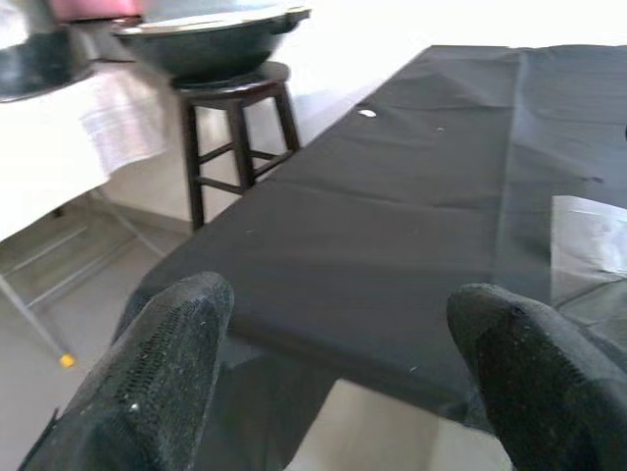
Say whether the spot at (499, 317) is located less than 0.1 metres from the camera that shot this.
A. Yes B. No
A
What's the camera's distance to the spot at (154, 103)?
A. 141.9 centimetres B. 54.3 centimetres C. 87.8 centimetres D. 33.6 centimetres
C
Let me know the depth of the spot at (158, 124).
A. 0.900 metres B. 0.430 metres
A
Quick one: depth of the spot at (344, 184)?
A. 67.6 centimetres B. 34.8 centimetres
B
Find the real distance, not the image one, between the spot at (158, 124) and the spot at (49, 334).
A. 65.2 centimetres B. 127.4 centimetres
A
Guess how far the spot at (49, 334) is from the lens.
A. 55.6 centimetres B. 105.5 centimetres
B
